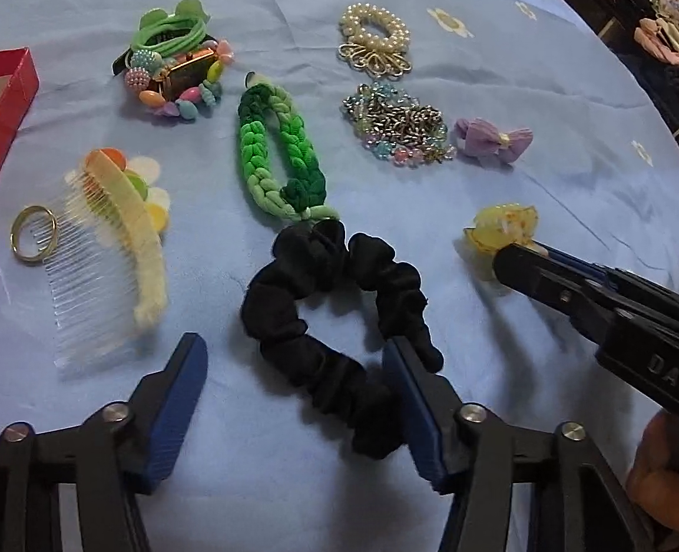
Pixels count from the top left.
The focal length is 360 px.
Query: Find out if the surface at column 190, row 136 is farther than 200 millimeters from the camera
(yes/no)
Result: no
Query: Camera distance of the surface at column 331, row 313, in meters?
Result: About 0.139 meters from the camera.
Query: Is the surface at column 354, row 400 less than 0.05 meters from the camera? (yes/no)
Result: no
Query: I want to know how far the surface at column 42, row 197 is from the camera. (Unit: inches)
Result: 4.5 inches or so.
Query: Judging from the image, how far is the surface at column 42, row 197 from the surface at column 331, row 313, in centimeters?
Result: They're about 13.4 centimeters apart.
